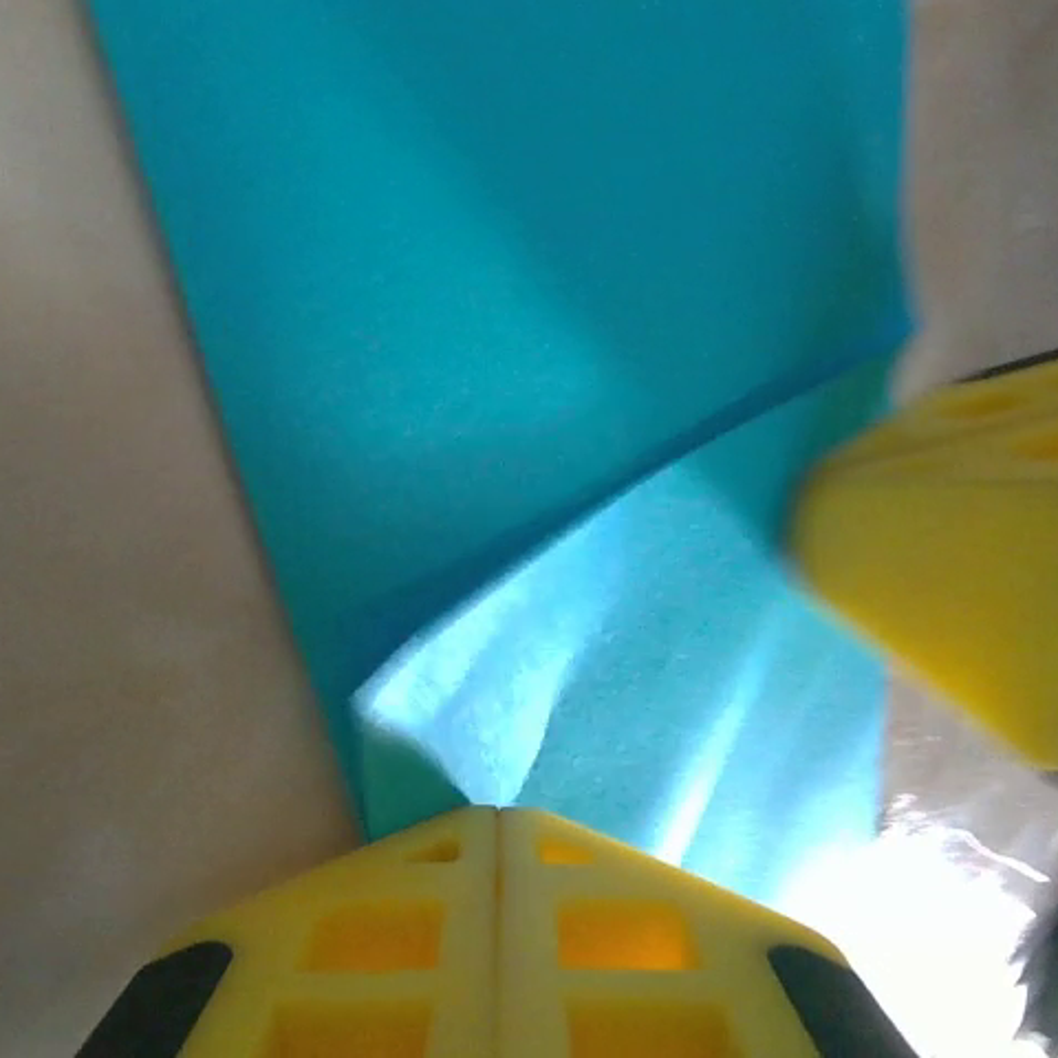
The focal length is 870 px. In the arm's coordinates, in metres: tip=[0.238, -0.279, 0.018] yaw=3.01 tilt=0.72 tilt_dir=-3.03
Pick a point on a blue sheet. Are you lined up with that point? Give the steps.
Blue sheet: at (516, 258)
Spot straight below the gripper: (476, 836)
Error right in the image ~ 0.004 m
Error up in the image ~ 0.061 m
Image right, in the arm's axes = (cos(yaw), sin(yaw)) = (cos(3.01), sin(3.01)) = (-0.991, 0.131)
Image up, in the arm's axes = (-sin(yaw), cos(yaw)) = (-0.131, -0.991)
Move = error right * image right + error up * image up = 0.004 * (-0.991, 0.131) + 0.061 * (-0.131, -0.991) = (-0.012, -0.060) m
New position = tip + move = (0.238, -0.279) + (-0.012, -0.060) = (0.226, -0.339) m
Length of the move = sqrt((-0.012)**2 + (-0.060)**2) = 0.061 m
Lined up (within 0.02 m)? 0.061 >= 0.02, so no
